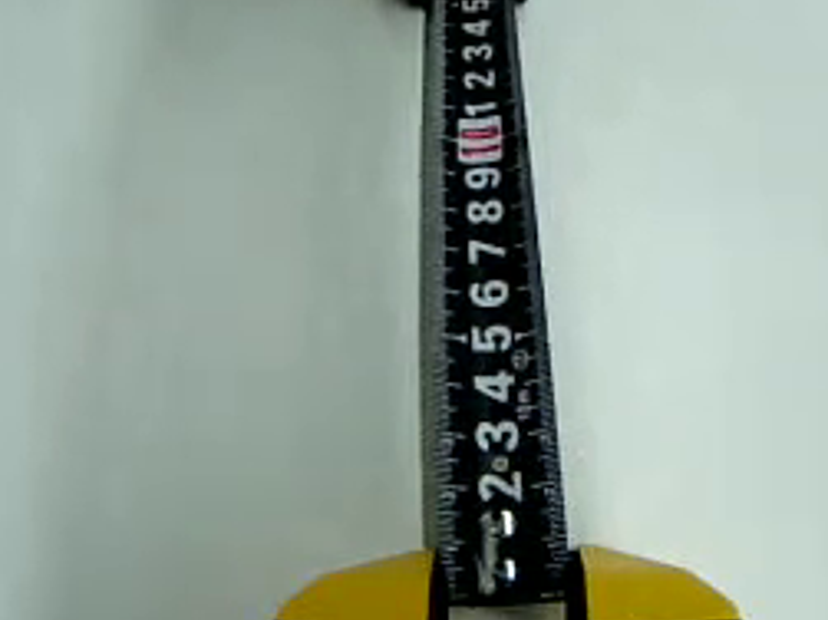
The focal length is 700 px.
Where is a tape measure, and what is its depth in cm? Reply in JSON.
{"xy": [496, 502], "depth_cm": 11.8}
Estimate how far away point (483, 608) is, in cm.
12.0
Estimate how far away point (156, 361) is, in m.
0.143
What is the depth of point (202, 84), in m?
0.186
